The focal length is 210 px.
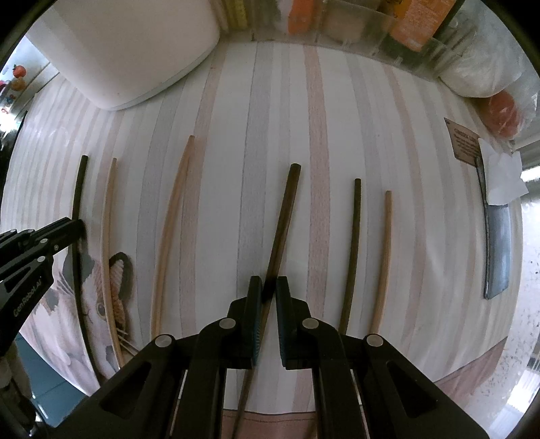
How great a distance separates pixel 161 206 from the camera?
0.140m

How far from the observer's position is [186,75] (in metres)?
0.146

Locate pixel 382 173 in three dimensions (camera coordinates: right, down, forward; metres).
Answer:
(0.089, -0.044, 0.139)

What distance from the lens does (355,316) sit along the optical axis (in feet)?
0.438

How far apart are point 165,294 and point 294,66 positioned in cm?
22.1

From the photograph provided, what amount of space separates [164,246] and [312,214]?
10.7 centimetres

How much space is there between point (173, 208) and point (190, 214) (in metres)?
0.014

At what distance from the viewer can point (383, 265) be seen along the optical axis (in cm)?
13.5

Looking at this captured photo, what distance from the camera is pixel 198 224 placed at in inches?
5.47

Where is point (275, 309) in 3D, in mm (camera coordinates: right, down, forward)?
(5, 54, 133)

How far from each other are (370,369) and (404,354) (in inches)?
5.29

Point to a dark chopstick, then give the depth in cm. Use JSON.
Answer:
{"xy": [353, 243], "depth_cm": 13.6}

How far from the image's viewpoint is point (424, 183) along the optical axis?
0.454 feet

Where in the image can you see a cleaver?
[496,243]

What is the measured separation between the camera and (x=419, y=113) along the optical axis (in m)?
0.142

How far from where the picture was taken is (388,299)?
0.439 feet
